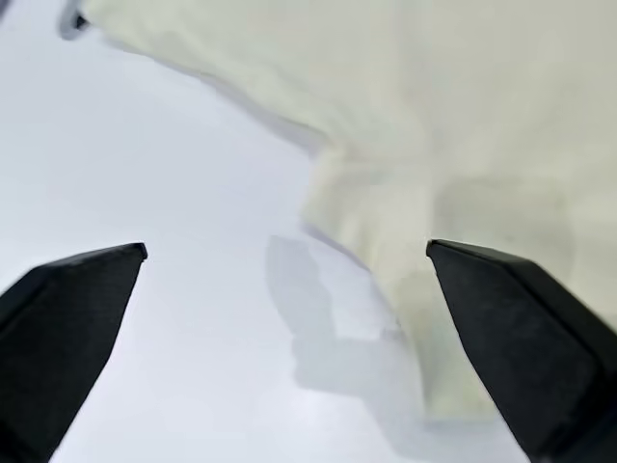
Depth estimate for pixel (442, 274), please.
about 9.3 centimetres
Tell me the distance from the camera to pixel (272, 277).
about 18.3 centimetres
How far into the scene is pixel (67, 335), counting from the camera?
about 6.7 centimetres
How far does pixel (13, 422) lie from the point of view of this shot?
about 5.3 centimetres
How far back from the lens is pixel (71, 342)?
about 6.8 centimetres
I want to know how far pixel (96, 336) is from the camera.
about 7.7 centimetres
Compute the depth of pixel (517, 308) in camera coordinates.
about 6.2 centimetres
What is the direct line distance between pixel (272, 277) and pixel (442, 274)?
about 11.2 centimetres
